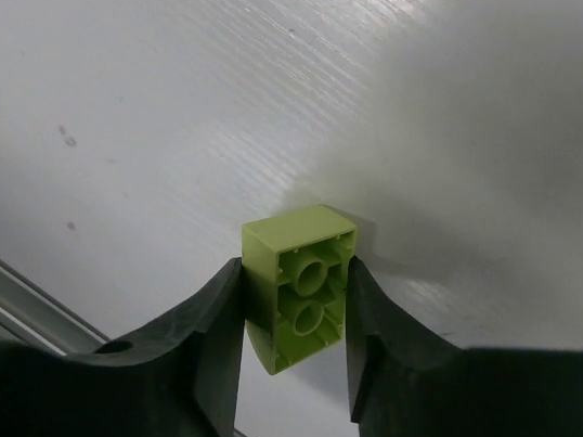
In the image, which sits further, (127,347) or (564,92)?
(564,92)

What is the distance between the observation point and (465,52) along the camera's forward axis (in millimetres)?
117

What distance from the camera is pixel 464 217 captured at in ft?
0.442

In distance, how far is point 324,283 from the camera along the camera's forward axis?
14.3 centimetres

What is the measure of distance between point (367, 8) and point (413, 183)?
0.179 ft

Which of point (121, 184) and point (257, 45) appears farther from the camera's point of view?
point (121, 184)

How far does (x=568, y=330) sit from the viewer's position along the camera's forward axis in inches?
5.42

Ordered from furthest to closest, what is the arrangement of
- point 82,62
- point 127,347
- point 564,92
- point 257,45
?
point 82,62 → point 257,45 → point 564,92 → point 127,347

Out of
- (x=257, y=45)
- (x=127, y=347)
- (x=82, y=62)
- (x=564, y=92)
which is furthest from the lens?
(x=82, y=62)

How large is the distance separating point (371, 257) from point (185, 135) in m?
0.080

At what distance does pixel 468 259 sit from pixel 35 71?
17.3cm

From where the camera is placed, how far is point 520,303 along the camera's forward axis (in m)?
0.139

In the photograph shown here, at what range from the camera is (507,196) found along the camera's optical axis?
128 mm

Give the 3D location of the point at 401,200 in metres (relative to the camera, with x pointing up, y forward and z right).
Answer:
(0.006, 0.139, 0.036)

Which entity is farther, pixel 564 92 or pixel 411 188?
pixel 411 188

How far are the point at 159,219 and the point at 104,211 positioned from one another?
0.086 feet

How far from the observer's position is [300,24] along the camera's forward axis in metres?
0.129

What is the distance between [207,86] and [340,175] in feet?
0.178

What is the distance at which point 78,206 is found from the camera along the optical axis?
18.3cm

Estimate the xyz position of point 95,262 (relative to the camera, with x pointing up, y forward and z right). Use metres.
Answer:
(-0.020, 0.193, -0.087)

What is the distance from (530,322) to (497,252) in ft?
0.095

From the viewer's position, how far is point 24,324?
23.2 cm

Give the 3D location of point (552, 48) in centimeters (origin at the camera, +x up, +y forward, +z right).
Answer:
(4.6, 11.1, 7.1)
